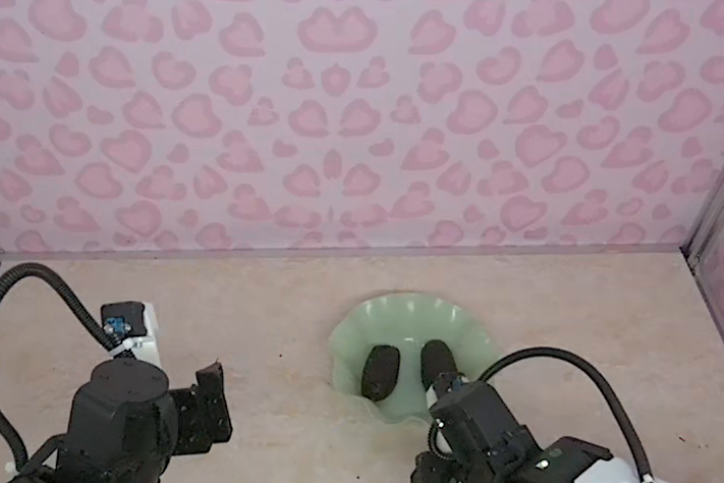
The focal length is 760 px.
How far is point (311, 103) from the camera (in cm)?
106.4
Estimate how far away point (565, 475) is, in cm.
62.0
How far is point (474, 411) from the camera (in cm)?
68.0
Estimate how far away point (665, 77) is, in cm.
103.1
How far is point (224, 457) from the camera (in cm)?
100.1
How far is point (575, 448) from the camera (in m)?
0.647
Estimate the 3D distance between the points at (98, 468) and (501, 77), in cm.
78.1
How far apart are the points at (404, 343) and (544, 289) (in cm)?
27.1
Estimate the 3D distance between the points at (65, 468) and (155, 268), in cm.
70.0
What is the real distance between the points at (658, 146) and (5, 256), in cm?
103.3
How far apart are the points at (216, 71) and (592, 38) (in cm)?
49.5
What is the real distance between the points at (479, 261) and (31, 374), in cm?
71.1
